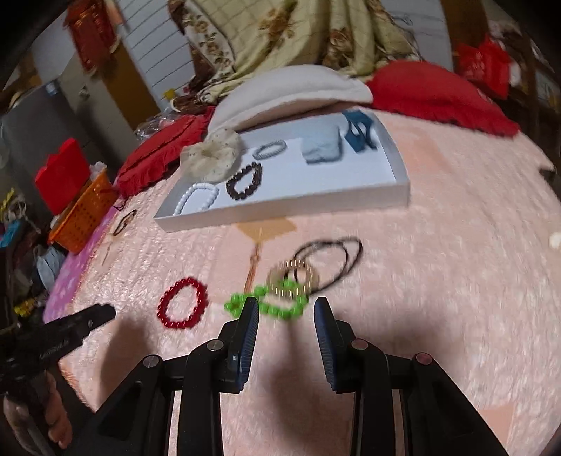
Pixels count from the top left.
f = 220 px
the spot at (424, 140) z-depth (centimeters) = 25
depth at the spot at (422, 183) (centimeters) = 20
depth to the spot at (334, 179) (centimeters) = 25
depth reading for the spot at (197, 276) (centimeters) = 22
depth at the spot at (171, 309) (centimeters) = 21
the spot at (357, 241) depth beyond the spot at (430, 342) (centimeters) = 7
